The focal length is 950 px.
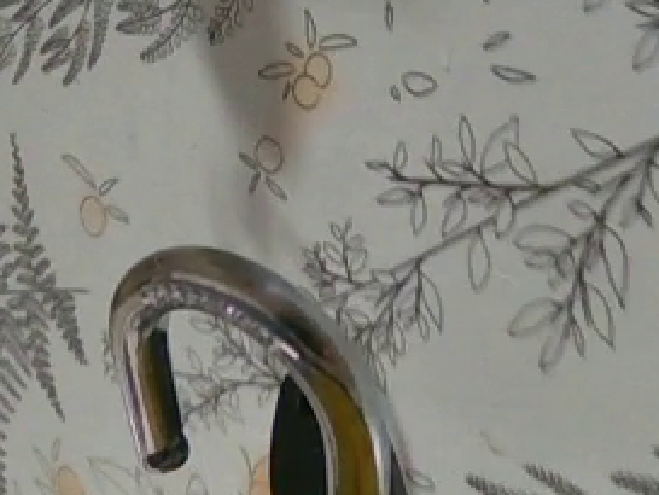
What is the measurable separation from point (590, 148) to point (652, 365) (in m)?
0.025

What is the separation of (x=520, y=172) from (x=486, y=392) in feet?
0.097

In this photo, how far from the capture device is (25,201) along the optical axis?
0.647 feet

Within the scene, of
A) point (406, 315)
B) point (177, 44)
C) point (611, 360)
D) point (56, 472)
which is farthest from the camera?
point (56, 472)

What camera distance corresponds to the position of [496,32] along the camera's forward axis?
0.112m

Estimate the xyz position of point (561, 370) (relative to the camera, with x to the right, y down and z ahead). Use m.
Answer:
(0.028, 0.015, 0.114)

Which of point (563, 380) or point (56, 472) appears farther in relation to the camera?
point (56, 472)

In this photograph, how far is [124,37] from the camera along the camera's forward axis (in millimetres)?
163

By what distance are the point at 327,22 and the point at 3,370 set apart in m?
0.132

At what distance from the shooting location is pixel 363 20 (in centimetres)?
12.5

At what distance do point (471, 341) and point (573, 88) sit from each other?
35 mm

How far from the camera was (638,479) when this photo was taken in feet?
0.357

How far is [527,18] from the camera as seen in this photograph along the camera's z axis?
0.356 ft

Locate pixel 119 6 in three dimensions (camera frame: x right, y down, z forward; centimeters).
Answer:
(-3.6, -4.1, 16.2)

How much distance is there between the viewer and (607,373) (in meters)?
0.110

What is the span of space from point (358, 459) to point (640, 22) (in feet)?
0.178

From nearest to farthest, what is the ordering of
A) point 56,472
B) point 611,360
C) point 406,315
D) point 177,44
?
point 611,360, point 406,315, point 177,44, point 56,472

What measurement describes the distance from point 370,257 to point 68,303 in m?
0.085

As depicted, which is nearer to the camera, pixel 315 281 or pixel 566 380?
pixel 566 380

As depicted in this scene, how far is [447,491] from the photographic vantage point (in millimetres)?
130

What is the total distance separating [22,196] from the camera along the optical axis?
197 millimetres

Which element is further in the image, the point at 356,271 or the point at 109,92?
the point at 109,92

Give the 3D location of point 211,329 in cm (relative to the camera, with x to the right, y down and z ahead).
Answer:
(-2.0, 1.4, 16.1)
